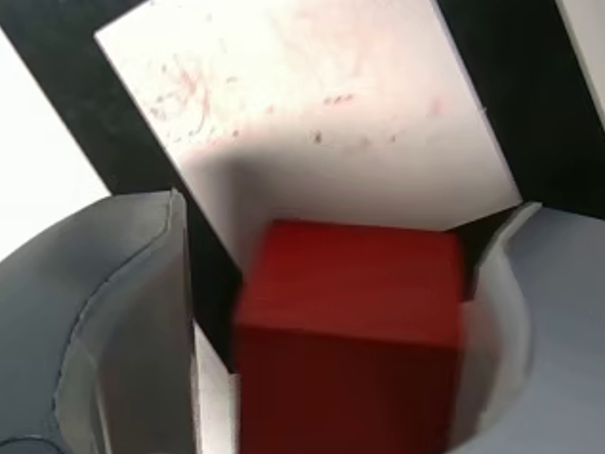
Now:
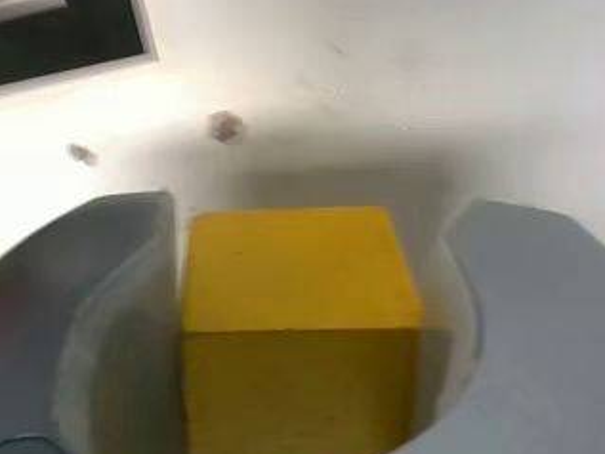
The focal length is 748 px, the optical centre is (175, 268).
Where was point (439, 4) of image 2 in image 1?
out of view
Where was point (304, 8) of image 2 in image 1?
out of view
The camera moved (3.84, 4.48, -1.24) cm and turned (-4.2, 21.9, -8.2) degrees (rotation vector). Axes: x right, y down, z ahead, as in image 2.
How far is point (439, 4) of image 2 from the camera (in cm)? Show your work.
Match in image 1: out of view, so can't triangulate
Depth by eye ≈ 17.3 cm
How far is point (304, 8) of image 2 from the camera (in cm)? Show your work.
Match in image 1: out of view, so can't triangulate
Depth by eye ≈ 17.4 cm
